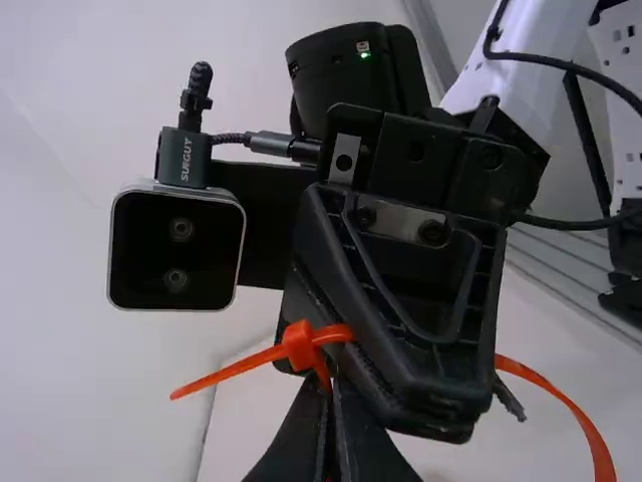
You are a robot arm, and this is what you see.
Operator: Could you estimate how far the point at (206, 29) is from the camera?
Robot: 75.8 centimetres
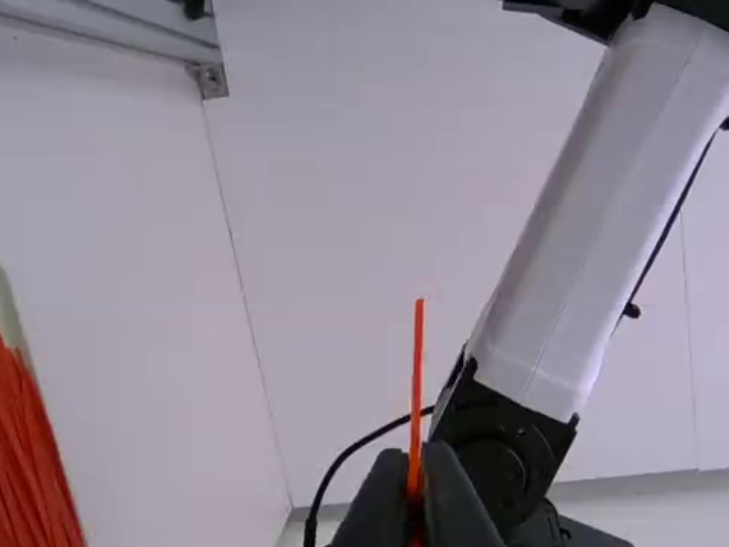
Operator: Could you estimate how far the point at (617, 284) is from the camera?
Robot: 25.4 centimetres
